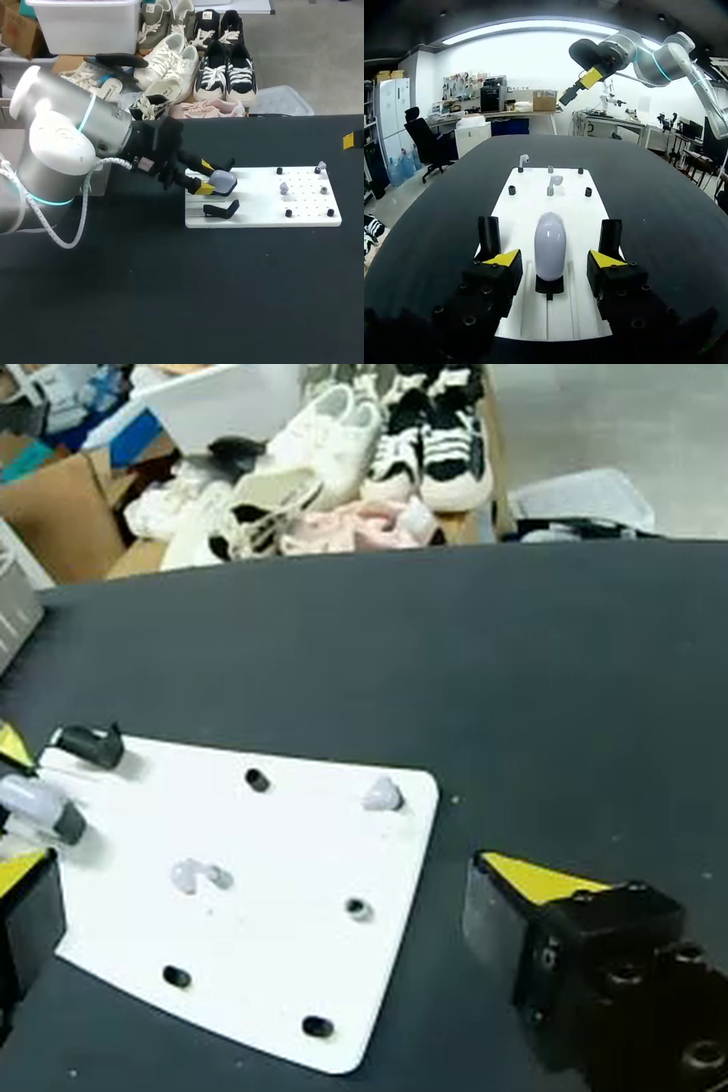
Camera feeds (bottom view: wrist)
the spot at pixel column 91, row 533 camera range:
144.7 cm
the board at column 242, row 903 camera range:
27.6 cm
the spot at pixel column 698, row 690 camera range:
27.5 cm
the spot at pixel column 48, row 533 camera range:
144.9 cm
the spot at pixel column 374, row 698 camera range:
33.9 cm
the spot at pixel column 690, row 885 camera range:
22.5 cm
